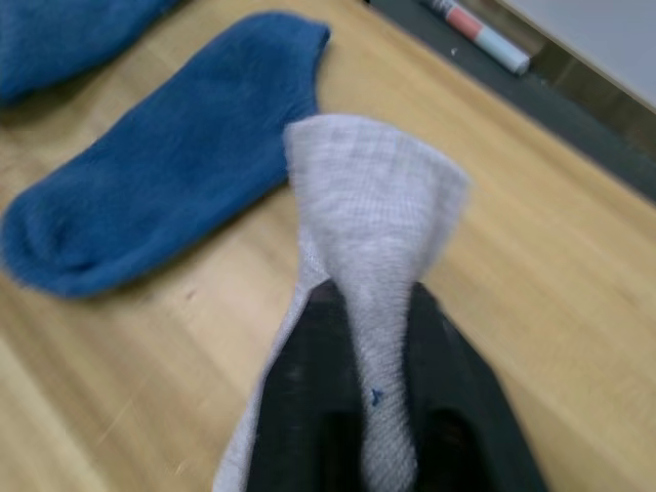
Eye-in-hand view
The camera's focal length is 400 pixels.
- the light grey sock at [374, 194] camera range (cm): 9.2
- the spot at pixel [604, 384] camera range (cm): 16.8
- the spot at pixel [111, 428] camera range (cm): 16.3
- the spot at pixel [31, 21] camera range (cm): 22.3
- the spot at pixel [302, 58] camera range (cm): 22.0
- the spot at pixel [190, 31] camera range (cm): 24.4
